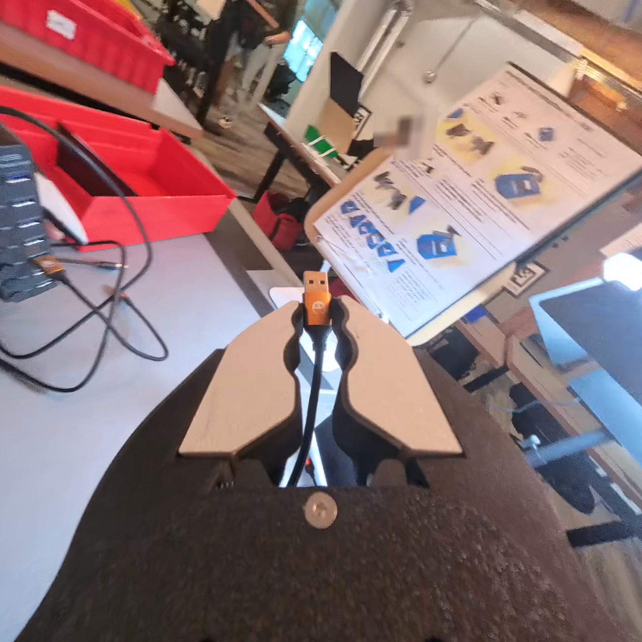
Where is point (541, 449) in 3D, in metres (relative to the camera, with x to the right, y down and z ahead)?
(0.416, 0.242, 0.509)

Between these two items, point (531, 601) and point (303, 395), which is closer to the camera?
point (531, 601)

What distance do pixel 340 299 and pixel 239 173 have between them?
3.291 meters

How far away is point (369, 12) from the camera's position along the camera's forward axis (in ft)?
13.016

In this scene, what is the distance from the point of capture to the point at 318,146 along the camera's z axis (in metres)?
2.123

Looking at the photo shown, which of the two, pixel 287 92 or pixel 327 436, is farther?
pixel 287 92

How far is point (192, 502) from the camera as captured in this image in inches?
2.00

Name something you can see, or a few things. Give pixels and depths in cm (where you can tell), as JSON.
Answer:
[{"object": "orange USB plug", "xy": [316, 303], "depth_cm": 12.8}, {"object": "stand", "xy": [486, 208], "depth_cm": 44.0}, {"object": "red bin", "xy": [152, 194]}, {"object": "pale grey table", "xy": [194, 312], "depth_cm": 43.6}, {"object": "black hub", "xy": [21, 222], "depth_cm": 21.3}]

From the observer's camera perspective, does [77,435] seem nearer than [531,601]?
No

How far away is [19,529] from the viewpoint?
20.6 centimetres

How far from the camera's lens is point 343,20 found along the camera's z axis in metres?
3.876

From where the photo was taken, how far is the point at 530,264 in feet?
7.268

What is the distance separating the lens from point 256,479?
5.7cm

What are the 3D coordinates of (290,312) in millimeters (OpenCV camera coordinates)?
(-13, -4, 116)

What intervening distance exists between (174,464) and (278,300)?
53.7cm

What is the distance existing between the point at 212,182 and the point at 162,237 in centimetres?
16.7

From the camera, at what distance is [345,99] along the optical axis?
5.838ft

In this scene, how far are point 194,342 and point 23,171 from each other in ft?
0.829
